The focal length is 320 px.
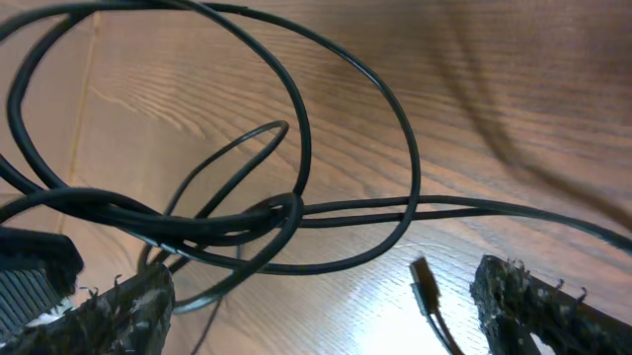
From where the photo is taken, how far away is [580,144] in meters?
0.18

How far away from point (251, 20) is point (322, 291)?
0.31 metres

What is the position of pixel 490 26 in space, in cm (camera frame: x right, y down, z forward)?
(11.9, -10.1, 21.3)

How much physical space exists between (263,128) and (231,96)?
0.07 meters

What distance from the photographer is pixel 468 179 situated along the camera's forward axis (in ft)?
0.71

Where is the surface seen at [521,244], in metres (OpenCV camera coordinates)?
(0.128, 0.042, 0.195)

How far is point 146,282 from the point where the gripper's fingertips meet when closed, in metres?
0.05

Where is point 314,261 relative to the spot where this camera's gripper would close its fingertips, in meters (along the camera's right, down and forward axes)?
(0.002, 0.044, 0.198)

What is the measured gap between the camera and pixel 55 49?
66.9 cm

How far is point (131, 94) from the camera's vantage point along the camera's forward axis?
569mm

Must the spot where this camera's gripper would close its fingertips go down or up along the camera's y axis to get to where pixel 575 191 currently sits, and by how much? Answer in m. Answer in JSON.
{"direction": "up", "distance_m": 0.026}

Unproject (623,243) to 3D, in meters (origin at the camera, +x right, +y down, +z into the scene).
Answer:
(0.162, 0.035, 0.166)

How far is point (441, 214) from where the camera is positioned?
0.737 feet

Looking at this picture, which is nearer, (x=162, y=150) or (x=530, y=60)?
(x=530, y=60)

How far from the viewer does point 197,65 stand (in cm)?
43.6

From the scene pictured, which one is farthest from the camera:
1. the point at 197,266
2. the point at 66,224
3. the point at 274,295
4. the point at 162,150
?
the point at 66,224

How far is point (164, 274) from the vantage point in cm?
9.7

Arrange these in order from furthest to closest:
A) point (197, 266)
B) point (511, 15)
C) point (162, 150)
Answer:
point (162, 150) → point (197, 266) → point (511, 15)

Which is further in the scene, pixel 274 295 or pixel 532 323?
pixel 274 295

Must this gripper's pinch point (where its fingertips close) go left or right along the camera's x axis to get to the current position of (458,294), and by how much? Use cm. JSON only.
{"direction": "right", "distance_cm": 9.9}

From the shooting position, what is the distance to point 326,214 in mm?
289

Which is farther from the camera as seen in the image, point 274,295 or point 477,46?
point 274,295

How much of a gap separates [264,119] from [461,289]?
0.24m

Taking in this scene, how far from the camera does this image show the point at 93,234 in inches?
25.34

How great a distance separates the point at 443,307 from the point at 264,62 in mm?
291

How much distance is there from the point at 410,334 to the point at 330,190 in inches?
5.08

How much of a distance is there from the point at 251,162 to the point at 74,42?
24.81 inches
